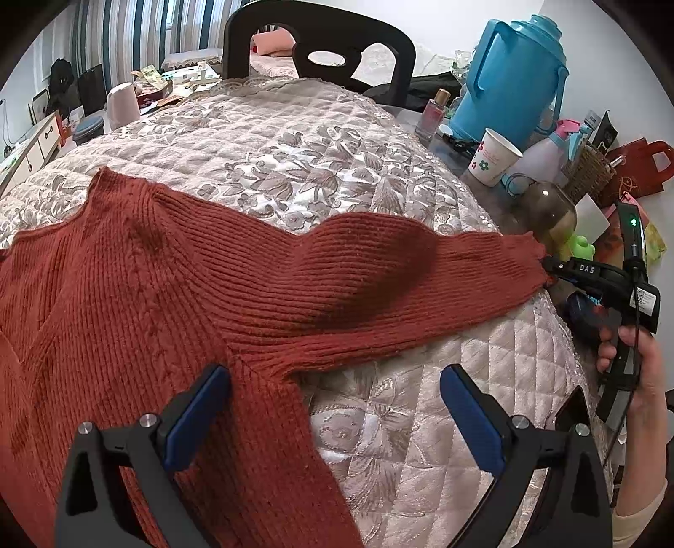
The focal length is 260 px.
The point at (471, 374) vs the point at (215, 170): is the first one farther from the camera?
nope
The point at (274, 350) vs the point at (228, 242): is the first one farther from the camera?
nope
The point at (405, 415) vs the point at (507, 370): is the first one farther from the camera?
nope
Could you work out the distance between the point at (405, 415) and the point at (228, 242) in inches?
~5.4 inches
